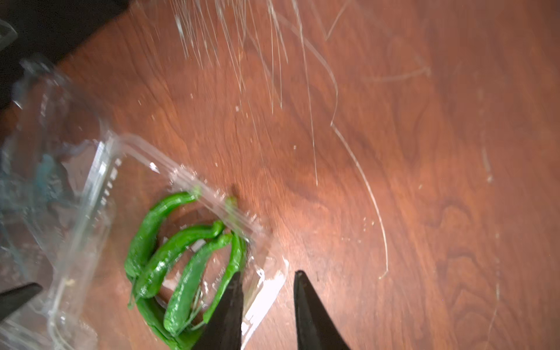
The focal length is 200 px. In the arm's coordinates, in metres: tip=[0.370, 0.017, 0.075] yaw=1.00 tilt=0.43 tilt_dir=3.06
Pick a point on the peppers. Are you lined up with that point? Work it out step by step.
Peppers: pixel (157, 257)
Going straight down, the gripper lands at: (292, 233)
Offset right in the image ≈ -0.115 m
Offset up in the image ≈ -0.025 m
Image right, in the arm's axes = (cos(yaw), sin(yaw)) = (cos(1.00), sin(1.00)) = (0.540, 0.841)
Image up, in the arm's axes = (-sin(yaw), cos(yaw)) = (-0.841, 0.540)
Move = offset right * image right + offset up * image up = -0.115 * (0.540, 0.841) + (-0.025) * (-0.841, 0.540) = (-0.041, -0.110) m
Target = tip + move = (0.370, 0.017) + (-0.041, -0.110) = (0.329, -0.093) m
Distance to move = sqrt((-0.041)^2 + (-0.110)^2) = 0.117 m
Lined up (within 0.02 m)? 0.117 >= 0.02, so no
